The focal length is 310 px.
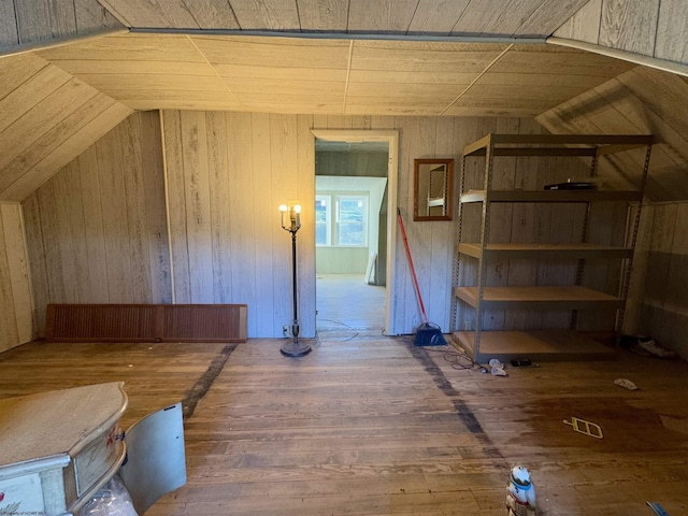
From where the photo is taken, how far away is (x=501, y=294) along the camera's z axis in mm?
2814

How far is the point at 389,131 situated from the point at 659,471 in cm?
297

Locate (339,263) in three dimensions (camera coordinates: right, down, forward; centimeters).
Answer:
(-12, 14, 756)

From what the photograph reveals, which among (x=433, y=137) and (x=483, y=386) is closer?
(x=483, y=386)

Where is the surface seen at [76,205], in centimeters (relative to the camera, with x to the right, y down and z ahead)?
(-265, -52, 308)

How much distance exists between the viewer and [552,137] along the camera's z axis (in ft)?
7.98

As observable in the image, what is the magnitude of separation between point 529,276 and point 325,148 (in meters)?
3.61

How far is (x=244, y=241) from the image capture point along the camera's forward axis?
10.3 ft

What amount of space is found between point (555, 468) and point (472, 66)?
7.74 ft

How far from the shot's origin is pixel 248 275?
3.18 meters

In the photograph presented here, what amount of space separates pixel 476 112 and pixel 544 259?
1675mm

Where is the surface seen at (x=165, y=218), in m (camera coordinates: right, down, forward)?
(-1.79, -0.39, 3.11)

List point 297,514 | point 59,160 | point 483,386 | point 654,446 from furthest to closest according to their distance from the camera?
point 59,160 > point 483,386 > point 654,446 > point 297,514

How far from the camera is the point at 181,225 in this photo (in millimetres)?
3076

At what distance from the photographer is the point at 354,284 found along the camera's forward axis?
20.8 ft

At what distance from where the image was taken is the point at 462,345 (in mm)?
2945

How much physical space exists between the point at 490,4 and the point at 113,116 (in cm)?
312

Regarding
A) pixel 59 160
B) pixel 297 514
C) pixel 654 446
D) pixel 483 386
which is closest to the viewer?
pixel 297 514

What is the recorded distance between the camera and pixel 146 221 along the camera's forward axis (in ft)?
10.2

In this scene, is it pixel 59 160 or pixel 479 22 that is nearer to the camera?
pixel 479 22

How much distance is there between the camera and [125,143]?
301 centimetres

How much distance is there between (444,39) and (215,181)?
2351 mm

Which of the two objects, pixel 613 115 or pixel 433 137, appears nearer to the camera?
pixel 613 115
